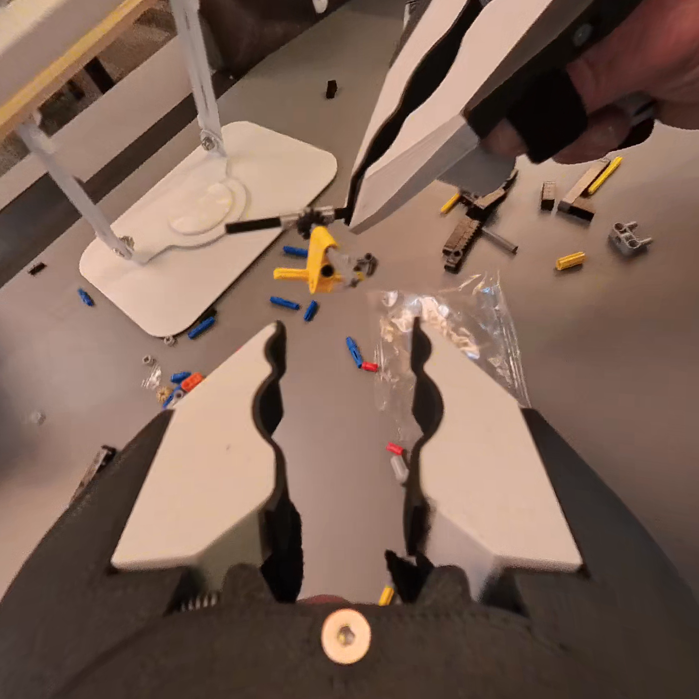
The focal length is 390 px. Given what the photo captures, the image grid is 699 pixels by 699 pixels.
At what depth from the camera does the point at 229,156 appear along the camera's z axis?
398 millimetres

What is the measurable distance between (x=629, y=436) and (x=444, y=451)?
0.186m

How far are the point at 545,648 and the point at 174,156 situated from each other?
499 millimetres

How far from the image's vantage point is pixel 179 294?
0.326 meters

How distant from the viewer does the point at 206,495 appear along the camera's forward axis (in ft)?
0.231

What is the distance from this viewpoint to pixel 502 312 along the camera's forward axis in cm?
25.7

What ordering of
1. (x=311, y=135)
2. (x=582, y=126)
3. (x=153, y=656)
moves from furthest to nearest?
1. (x=311, y=135)
2. (x=582, y=126)
3. (x=153, y=656)

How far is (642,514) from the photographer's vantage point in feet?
0.627

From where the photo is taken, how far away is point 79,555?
0.061 metres

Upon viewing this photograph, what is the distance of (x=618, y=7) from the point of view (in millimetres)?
117

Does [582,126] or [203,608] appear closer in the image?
[203,608]

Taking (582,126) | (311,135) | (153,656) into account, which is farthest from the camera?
(311,135)

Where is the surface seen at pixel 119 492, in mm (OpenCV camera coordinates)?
(-43, 27, 71)

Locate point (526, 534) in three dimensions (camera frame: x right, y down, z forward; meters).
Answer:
(0.029, 0.031, 0.064)

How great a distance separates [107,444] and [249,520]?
26.7 centimetres

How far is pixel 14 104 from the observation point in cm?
19.3

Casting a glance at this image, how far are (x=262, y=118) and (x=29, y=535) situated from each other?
0.424m

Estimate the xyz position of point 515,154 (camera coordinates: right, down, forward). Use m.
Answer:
(0.067, -0.078, 0.161)

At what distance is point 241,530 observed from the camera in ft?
0.214

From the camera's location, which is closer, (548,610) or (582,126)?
(548,610)

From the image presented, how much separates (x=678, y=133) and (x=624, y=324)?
0.563 feet

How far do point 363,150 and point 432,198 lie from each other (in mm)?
162
